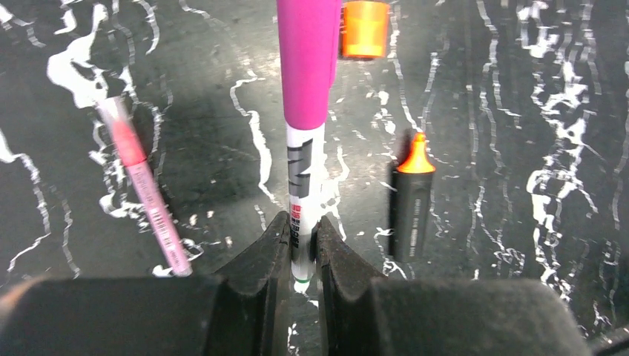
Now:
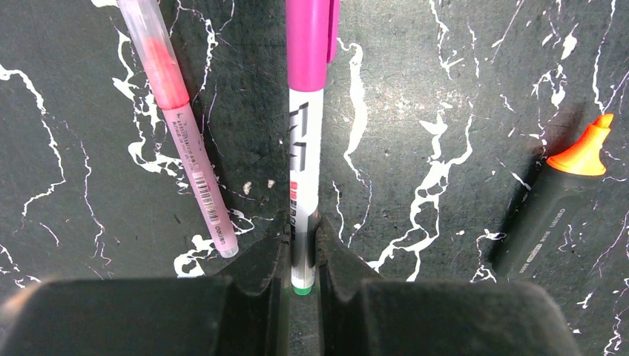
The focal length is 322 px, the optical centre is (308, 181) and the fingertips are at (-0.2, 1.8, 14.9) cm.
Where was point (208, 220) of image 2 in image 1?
[165, 248]
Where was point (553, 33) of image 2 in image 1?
[372, 91]
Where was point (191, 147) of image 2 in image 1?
[149, 190]
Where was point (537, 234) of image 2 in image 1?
[409, 222]
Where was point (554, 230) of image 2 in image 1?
[420, 217]
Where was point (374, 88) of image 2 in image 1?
[270, 136]
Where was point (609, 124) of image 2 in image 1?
[423, 139]
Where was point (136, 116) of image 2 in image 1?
[106, 176]
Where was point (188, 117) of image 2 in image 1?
[146, 169]
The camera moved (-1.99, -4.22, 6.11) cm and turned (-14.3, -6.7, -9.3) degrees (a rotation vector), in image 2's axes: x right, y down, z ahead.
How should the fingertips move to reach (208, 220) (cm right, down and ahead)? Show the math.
In image 1: (165, 248)
Lens distortion: small
With the camera's turn undone = (165, 248) rotated by (14.3, 6.7, 9.3) degrees = (207, 146)
Parallax in y = 146 − 220 = -74 px
Pixels from centre = 146 − 181 = -35 px
Depth = (focal length × move down − pixels from centre × move ahead) / parallax = (322 × (-4.22) − (-35) × 6.11) / (-74) = (-1358.84 − (-213.85)) / (-74) = -1144.99 / (-74) = 15.5 cm
Right of the camera = (x − centre x) × depth / focal length = (208 − 308) × 15.5 / 322 = -4.8 cm
Down from the camera = (y − centre y) × depth / focal length = (220 − 181) × 15.5 / 322 = 1.9 cm
Offset = (right, down, depth) − fingertips = (-4.8, 1.9, 15.5) − (-0.2, 1.8, 14.9) = (-4.6, 0.1, 0.6) cm
If I closed now, would that point be between the fingertips? maybe
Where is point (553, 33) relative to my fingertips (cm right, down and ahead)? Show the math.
In image 1: (372, 91)
Lens distortion: small
With the camera's turn undone = (372, 91) rotated by (14.3, 6.7, 9.3) degrees = (445, 8)
Parallax in x = 445 − 553 = -108 px
Pixels from centre = 445 − 308 = 137 px
Depth = (focal length × move right − pixels from centre × move ahead) / parallax = (322 × (-1.99) − 137 × 6.11) / (-108) = (-640.78 − 837.07) / (-108) = -1477.85 / (-108) = 13.7 cm
Right of the camera ≈ 10.6 cm
Down from the camera ≈ -6.4 cm
Offset = (right, down, depth) − fingertips = (10.6, -6.4, 13.7) − (-0.2, 1.8, 14.9) = (10.8, -8.2, -1.2) cm
If I closed now, would that point be between the fingertips? no
